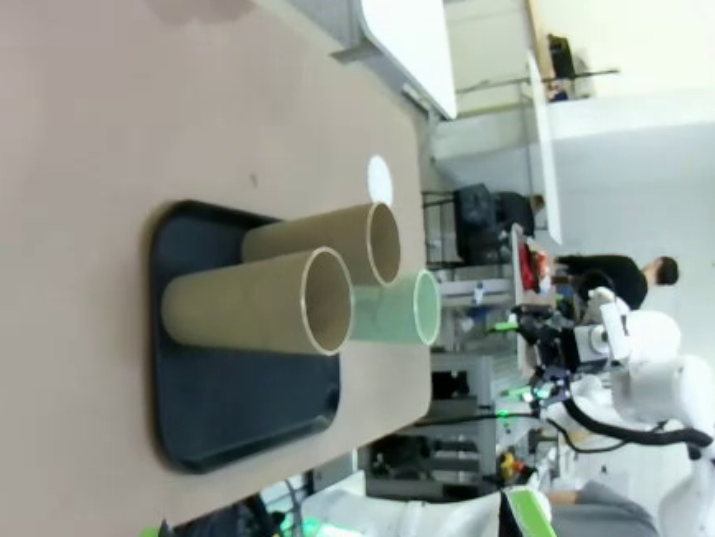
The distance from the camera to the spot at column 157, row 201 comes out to 0.522 meters.
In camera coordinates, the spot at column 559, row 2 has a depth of 4.196 meters.
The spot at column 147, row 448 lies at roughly 0.490 meters from the camera.
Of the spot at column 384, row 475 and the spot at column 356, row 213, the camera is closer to the spot at column 356, row 213.
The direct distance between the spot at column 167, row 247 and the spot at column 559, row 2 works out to 4.563 meters.
